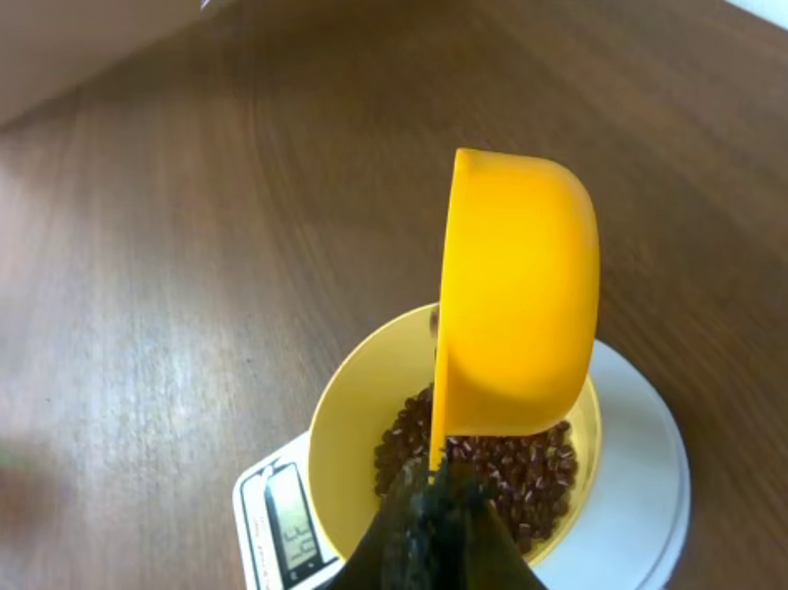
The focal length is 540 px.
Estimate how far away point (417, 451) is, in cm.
24.9
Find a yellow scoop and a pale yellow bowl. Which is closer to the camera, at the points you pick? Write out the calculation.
Yellow scoop: pixel (520, 275), depth ≈ 9.4 cm
Pale yellow bowl: pixel (384, 373), depth ≈ 25.4 cm
Comparison: 9.4 < 25.4
Closer to the camera: yellow scoop
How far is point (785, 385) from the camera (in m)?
0.26
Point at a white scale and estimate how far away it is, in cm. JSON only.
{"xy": [622, 542], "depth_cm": 21.0}
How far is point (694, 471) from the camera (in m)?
0.25
